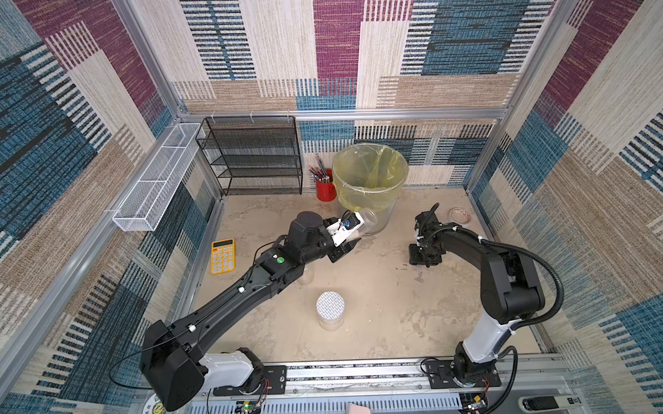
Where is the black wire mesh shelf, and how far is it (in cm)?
(248, 155), 112.3 cm
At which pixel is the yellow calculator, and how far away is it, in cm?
(223, 252), 100.9 cm
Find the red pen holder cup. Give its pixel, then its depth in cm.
(326, 193), 117.8 cm
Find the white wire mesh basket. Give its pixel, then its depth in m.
(183, 141), 0.934 m
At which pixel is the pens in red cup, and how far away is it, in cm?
(323, 177), 104.5 cm
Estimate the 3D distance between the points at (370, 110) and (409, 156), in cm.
29.4
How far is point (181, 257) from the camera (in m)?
0.970
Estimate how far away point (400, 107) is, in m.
0.964
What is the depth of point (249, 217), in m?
1.141
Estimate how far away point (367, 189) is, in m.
0.834
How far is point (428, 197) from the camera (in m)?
1.206
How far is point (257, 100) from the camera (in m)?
0.925
